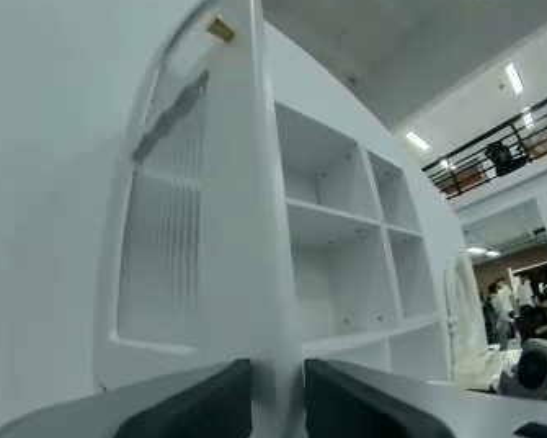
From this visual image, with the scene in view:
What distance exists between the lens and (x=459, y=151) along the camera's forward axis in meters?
3.836

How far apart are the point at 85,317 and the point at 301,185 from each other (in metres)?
0.792

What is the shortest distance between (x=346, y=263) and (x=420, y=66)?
5.178 metres

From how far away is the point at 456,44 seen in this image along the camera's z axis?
11.173 ft

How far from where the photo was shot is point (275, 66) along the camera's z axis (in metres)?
1.229

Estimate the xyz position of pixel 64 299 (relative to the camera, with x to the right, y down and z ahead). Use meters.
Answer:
(-0.451, 0.165, 0.420)

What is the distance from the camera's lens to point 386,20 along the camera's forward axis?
3.647m

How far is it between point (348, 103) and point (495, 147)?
3.891 metres

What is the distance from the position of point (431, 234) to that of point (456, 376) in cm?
93.9

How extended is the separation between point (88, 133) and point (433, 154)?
6632 mm

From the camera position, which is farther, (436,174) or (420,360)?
(436,174)

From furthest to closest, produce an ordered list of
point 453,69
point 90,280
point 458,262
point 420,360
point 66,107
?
point 453,69
point 458,262
point 420,360
point 66,107
point 90,280

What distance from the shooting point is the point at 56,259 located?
0.439 m

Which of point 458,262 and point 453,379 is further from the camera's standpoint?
point 458,262

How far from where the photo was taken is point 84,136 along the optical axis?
0.568m

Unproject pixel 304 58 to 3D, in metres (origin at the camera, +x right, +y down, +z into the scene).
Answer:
(0.201, -1.072, 1.492)

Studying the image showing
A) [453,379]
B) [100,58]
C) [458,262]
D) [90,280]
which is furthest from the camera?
[458,262]

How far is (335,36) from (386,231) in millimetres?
4824

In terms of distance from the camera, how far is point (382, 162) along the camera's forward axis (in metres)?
0.923

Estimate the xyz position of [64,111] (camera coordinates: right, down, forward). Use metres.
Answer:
(-0.589, -0.315, 0.555)

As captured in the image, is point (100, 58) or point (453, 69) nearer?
point (100, 58)

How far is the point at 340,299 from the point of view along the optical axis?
77.3cm

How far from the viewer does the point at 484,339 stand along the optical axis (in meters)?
1.501
